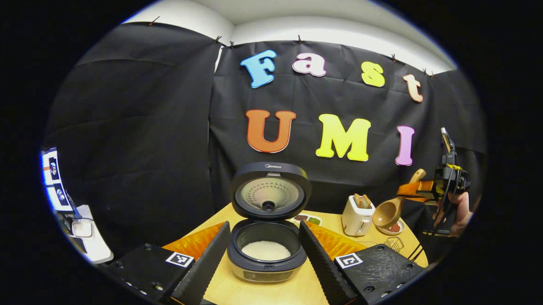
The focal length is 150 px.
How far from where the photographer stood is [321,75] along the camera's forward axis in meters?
0.811

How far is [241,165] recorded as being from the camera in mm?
966

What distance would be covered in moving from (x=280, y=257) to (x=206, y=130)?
91.7 centimetres

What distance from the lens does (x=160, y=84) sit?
560mm

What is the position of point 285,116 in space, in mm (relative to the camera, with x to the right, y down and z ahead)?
(84, -253, 901)

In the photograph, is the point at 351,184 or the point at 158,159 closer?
the point at 158,159

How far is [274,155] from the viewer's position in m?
0.935

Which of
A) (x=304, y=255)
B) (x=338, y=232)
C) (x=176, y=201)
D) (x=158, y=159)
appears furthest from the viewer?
(x=176, y=201)

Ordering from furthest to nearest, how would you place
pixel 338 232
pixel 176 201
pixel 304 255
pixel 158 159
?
pixel 176 201
pixel 158 159
pixel 338 232
pixel 304 255

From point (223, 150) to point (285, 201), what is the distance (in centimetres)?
67.8

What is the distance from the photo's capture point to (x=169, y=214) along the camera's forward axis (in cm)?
69.9

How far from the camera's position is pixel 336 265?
0.057 metres

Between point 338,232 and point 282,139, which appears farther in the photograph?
point 282,139

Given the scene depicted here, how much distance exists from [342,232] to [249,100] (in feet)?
3.352

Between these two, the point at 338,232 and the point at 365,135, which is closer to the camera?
the point at 338,232

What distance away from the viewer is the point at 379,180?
754 mm

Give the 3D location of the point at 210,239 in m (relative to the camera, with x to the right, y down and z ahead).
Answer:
(-0.051, 0.081, 0.095)

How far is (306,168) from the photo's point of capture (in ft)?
2.926

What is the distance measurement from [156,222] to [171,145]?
1.803 ft

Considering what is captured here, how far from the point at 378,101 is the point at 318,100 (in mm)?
413

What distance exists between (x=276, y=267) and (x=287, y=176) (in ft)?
0.847

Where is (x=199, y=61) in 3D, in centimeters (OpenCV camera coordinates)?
(-47.5, -70.8, 73.2)

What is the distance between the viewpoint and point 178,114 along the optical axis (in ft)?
2.370
